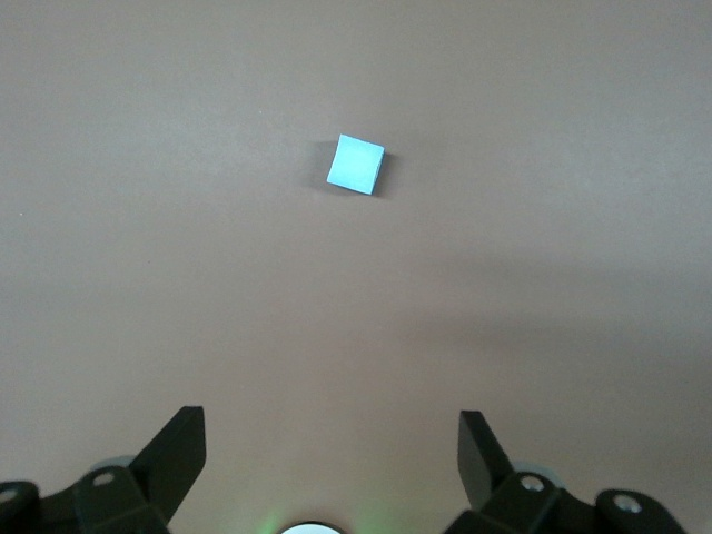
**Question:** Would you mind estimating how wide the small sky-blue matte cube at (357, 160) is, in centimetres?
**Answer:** Looks like 5.7 cm.

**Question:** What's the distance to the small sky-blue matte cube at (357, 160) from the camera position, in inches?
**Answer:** Approximately 21.1 in.

